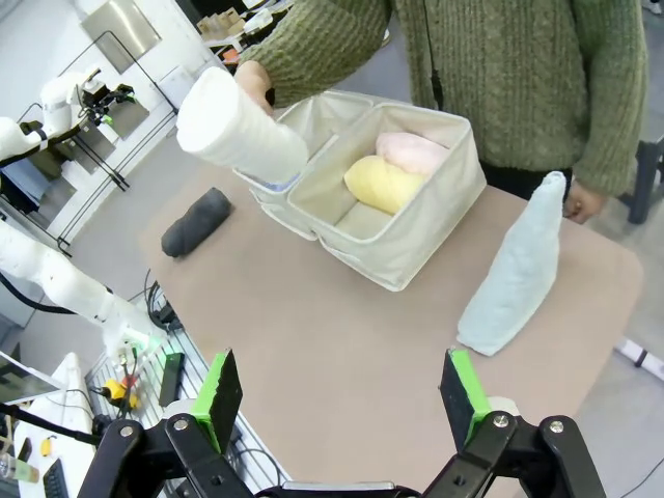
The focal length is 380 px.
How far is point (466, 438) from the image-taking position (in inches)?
4.04

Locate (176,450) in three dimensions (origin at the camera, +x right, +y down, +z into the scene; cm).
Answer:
(-4.1, 5.0, 8.4)

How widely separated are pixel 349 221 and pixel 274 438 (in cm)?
42.6

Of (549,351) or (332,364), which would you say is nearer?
(549,351)

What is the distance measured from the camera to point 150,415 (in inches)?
34.55

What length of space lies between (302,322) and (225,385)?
544mm

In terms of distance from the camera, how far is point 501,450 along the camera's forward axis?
0.270ft

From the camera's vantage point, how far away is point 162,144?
12.926 ft

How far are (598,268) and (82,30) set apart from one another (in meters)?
4.68

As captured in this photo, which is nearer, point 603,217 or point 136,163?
point 603,217

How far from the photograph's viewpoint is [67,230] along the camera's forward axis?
12.371ft

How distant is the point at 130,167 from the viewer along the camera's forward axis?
3.96 metres

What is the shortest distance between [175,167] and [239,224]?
290.4cm

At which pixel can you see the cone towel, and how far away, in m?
(516, 270), 0.425 m

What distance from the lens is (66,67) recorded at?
2994mm

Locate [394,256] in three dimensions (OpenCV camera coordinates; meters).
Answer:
(0.092, -0.003, 0.553)

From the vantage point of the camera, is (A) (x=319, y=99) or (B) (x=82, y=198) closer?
(A) (x=319, y=99)

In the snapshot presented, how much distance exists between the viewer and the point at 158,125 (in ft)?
12.99
